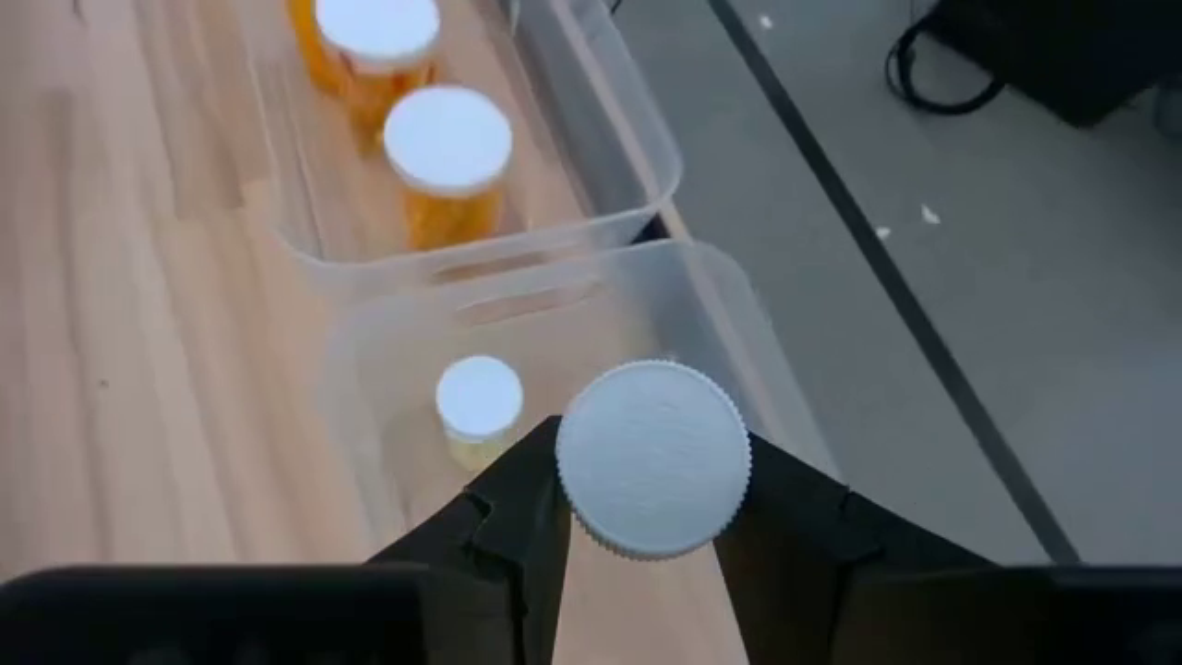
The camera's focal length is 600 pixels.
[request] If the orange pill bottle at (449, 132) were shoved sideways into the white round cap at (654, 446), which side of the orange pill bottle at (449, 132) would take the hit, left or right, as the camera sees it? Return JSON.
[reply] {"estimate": "right"}
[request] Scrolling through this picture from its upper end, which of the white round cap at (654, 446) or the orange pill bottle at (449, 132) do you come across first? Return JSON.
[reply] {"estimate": "the orange pill bottle"}
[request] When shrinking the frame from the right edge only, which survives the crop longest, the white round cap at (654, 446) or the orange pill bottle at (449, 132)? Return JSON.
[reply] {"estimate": "the orange pill bottle"}
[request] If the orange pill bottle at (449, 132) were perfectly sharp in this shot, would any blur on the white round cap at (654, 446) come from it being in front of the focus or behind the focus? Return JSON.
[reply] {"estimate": "in front of the focus"}
